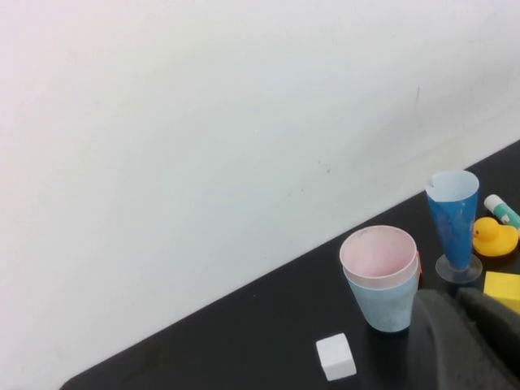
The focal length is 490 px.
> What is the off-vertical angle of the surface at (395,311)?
12 deg
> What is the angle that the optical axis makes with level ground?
32 deg
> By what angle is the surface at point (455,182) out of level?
32 deg
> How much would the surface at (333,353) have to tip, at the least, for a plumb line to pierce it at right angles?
3 deg
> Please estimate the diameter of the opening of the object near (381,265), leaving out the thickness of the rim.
2.7 inches
